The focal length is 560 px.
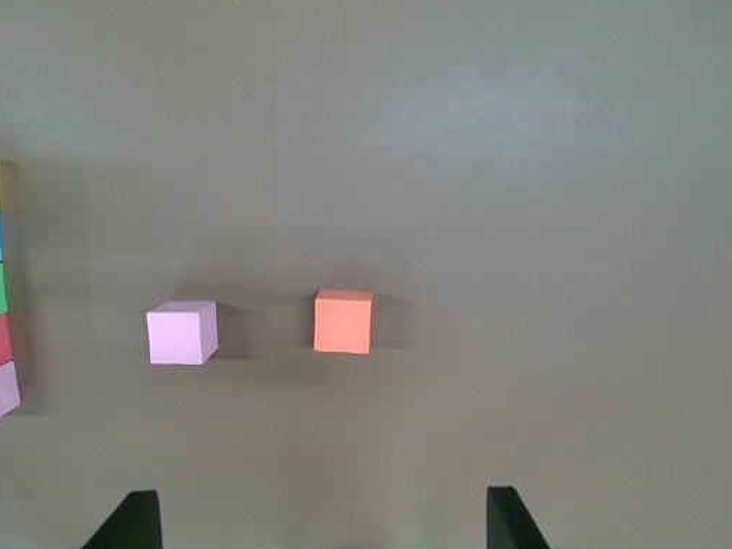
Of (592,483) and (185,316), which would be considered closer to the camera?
(185,316)

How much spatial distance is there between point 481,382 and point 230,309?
31.8 centimetres

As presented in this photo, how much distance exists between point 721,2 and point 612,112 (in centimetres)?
15.2

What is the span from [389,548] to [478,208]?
0.455 m

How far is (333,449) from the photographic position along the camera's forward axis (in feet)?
2.280

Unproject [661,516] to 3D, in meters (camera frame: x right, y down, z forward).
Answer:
(0.379, 0.311, 0.696)

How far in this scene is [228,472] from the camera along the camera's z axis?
0.705 meters

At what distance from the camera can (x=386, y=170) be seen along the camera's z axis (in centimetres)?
63.7

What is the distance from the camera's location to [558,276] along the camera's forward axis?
650 mm

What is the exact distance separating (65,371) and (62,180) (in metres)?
0.237

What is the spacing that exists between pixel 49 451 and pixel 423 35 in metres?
0.693

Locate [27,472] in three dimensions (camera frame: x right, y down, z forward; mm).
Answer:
(-449, 263, 714)

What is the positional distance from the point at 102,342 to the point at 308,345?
25.8cm

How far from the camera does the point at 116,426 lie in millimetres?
699

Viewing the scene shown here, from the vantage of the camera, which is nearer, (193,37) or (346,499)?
(193,37)

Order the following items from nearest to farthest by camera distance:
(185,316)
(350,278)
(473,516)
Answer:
(185,316)
(350,278)
(473,516)

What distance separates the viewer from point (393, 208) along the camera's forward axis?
0.644 m

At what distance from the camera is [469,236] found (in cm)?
64.6

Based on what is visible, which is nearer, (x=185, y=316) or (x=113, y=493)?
(x=185, y=316)

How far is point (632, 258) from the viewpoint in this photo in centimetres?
64.4

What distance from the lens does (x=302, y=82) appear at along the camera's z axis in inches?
24.58

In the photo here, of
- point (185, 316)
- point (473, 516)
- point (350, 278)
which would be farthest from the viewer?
point (473, 516)

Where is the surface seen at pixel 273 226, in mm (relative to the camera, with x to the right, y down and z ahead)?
(-108, -56, 652)
